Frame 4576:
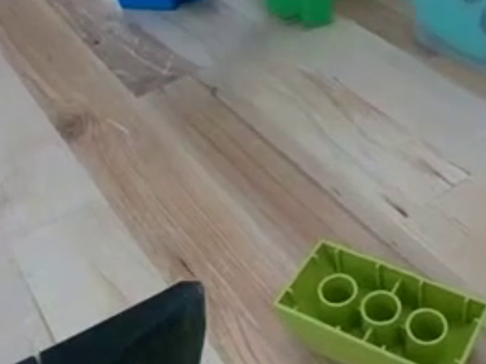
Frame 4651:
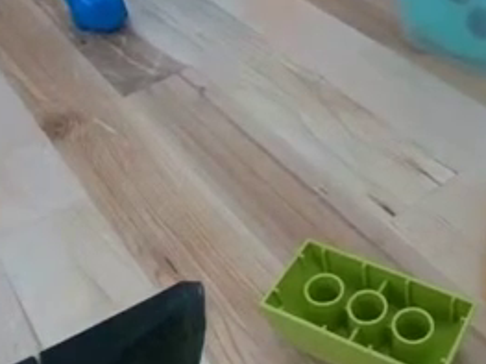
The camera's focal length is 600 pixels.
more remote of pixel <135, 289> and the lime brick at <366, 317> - pixel <135, 289>
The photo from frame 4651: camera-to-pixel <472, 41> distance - 29.0 cm
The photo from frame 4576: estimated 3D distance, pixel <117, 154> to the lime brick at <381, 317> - 16.8 cm
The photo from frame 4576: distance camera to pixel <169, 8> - 41.0 cm
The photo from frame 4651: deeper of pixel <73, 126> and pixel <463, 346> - pixel <73, 126>
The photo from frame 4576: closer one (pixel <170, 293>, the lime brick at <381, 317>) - pixel <170, 293>
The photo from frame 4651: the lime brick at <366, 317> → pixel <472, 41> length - 16.7 cm
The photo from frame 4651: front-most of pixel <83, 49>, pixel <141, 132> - pixel <141, 132>
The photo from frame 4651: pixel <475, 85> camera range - 29.5 cm
